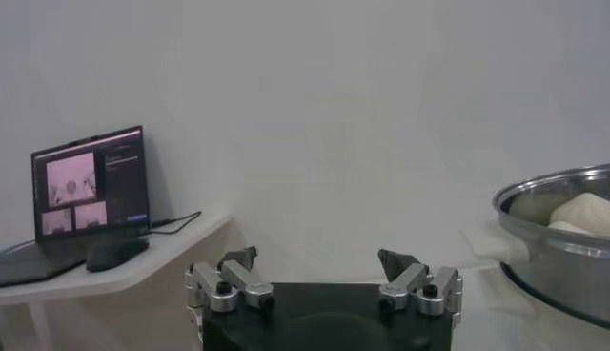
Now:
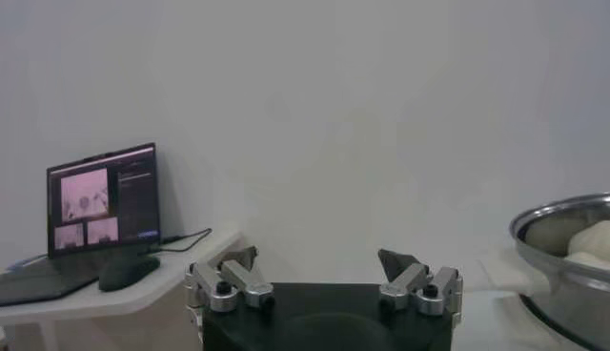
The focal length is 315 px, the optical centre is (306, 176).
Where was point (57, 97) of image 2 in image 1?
[39, 80]
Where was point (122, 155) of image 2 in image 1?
[108, 139]
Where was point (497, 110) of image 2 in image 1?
[484, 89]
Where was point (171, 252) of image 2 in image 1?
[160, 234]
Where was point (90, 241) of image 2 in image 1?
[78, 226]
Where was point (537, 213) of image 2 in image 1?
[520, 187]
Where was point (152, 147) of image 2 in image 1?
[139, 130]
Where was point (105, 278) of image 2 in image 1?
[92, 259]
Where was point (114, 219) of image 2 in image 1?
[102, 204]
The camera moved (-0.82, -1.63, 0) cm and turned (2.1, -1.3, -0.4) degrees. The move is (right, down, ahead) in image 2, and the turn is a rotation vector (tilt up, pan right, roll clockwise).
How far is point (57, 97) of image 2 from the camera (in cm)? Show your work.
Match in image 1: (39, 80)
Lens distortion: small
Corrected for the turn = (39, 80) rotated by (-2.1, 1.3, 0.4) degrees = (54, 92)
Parallax in y = 92 − 97 = -5 px, too small to triangulate
Estimated depth ≈ 89.7 cm
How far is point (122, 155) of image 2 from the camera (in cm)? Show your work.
Match in image 1: (108, 139)
Lens distortion: small
Corrected for the turn = (108, 139) rotated by (-2.1, 1.3, 0.4) degrees = (119, 150)
Parallax in y = 150 − 155 = -5 px, too small to triangulate
Estimated depth ≈ 81.2 cm
